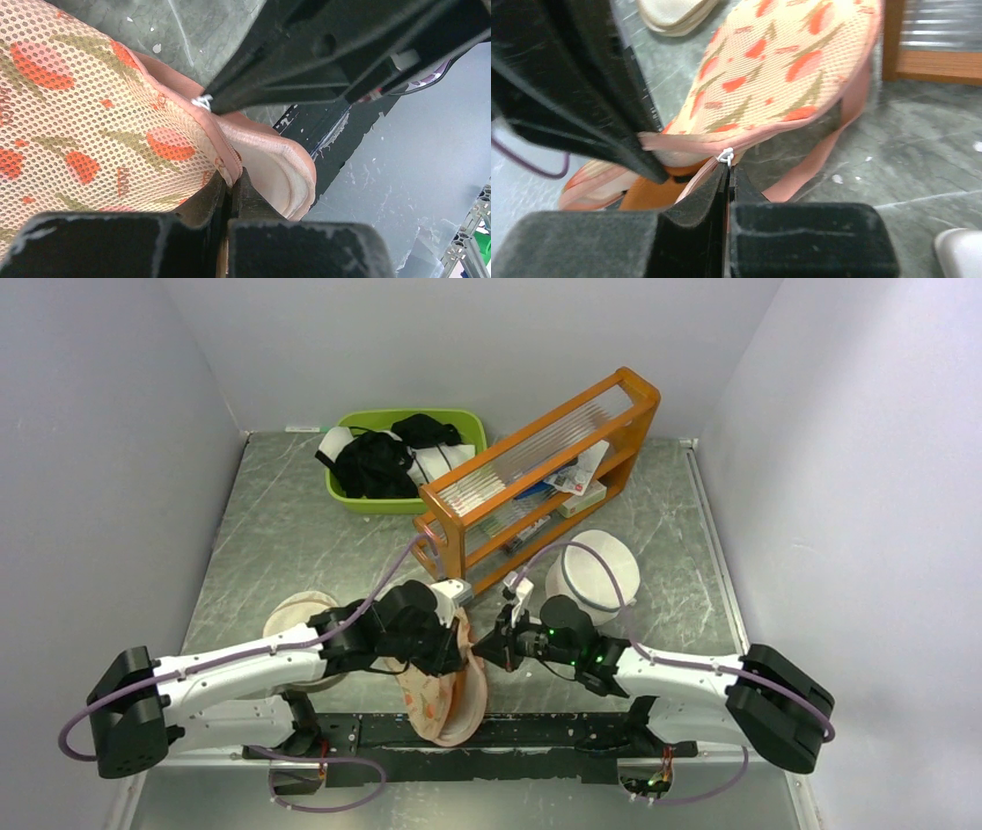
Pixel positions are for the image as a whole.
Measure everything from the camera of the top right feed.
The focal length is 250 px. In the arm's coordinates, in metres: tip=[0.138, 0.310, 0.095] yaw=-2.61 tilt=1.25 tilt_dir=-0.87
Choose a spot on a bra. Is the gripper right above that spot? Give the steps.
Bra: pixel (762, 78)
Where the gripper would land: (777, 188)
Offset right in the image ≈ 0.011 m (as if seen from straight overhead; perspective puts the point's pixel left of the landing spot)
Offset up in the image ≈ 0.075 m
Image right, in the arm's axes = (cos(yaw), sin(yaw)) = (cos(-2.61), sin(-2.61)) = (-0.862, -0.507)
Image up, in the arm's axes = (-sin(yaw), cos(yaw)) = (0.507, -0.862)
Move = offset right × image right + offset up × image up = 0.011 × (-0.862, -0.507) + 0.075 × (0.507, -0.862) = (0.029, -0.070) m
Goal = tip + move = (0.138, 0.310) + (0.029, -0.070) = (0.167, 0.240) m
Distance to move = √(0.029² + (-0.070)²) = 0.076 m
Lined up (within 0.02 m)? 0.076 ≥ 0.02, so no
